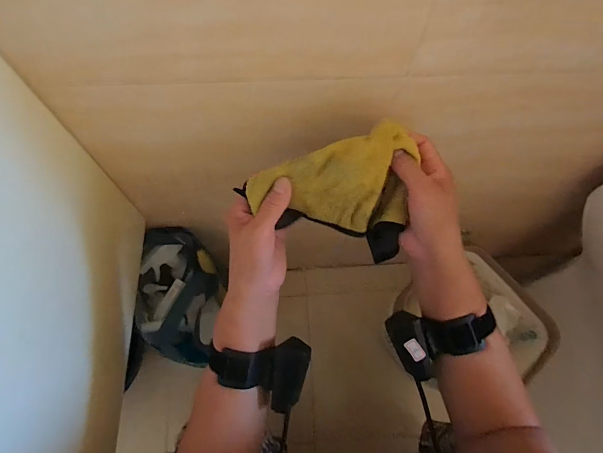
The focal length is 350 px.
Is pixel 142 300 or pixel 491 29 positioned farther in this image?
pixel 142 300

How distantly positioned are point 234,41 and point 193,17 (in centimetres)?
3.5

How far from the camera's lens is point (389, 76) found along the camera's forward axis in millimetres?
331

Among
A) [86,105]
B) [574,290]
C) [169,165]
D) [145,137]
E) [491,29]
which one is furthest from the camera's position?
[574,290]

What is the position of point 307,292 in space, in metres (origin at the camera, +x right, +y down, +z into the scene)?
(0.013, 0.150, 0.796)

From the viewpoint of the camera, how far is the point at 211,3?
0.253m

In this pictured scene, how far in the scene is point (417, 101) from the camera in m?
0.361

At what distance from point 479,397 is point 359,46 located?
0.351 metres

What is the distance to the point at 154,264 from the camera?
60.6cm

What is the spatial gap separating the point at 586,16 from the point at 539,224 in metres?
0.430

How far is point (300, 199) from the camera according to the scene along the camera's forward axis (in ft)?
1.106

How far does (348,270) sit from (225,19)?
23.76 inches

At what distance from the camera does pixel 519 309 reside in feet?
2.010

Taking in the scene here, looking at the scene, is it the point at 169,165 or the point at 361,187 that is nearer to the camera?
the point at 361,187

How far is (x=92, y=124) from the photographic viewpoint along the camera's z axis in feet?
1.201

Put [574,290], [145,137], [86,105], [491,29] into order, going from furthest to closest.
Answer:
[574,290], [145,137], [86,105], [491,29]

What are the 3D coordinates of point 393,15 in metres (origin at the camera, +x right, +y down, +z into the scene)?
(0.073, -0.166, 0.275)

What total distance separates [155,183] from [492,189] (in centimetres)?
62.1

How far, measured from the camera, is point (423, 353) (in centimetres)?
35.8

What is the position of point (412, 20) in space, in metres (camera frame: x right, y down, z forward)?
(0.088, -0.164, 0.278)

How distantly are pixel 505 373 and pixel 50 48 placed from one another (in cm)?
50.0

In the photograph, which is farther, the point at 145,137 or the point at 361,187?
the point at 145,137

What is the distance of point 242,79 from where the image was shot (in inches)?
12.77
